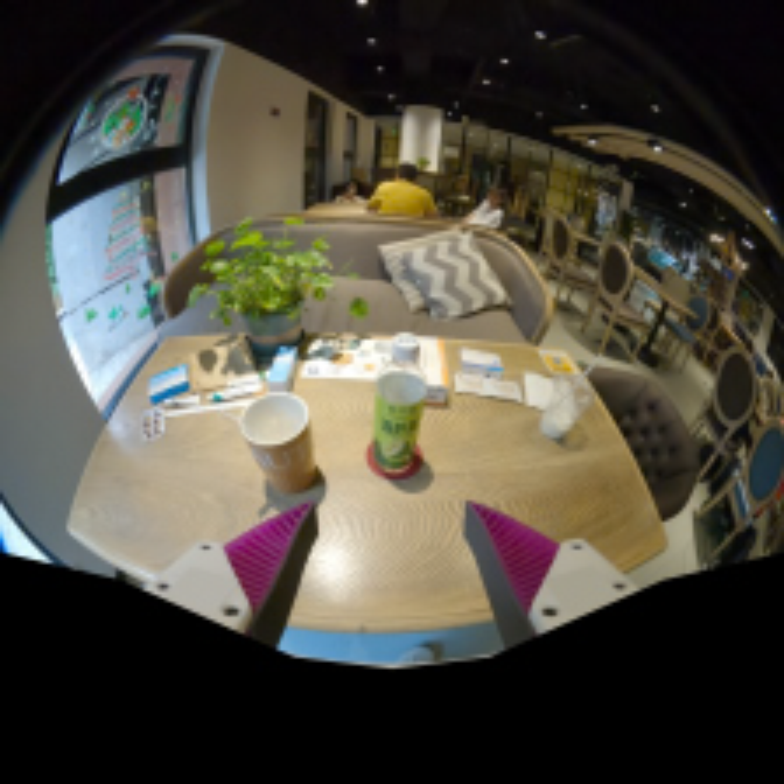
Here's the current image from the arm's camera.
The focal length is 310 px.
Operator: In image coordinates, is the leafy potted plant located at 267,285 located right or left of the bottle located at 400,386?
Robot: left
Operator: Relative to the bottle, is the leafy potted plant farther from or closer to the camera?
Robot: farther
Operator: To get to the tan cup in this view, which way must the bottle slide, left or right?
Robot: left
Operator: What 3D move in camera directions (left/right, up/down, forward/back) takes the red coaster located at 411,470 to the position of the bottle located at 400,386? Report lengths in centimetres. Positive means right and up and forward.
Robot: [-1.9, +12.8, -11.6]
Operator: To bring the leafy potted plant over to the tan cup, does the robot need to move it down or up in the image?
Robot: down
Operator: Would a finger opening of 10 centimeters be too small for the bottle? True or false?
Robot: false
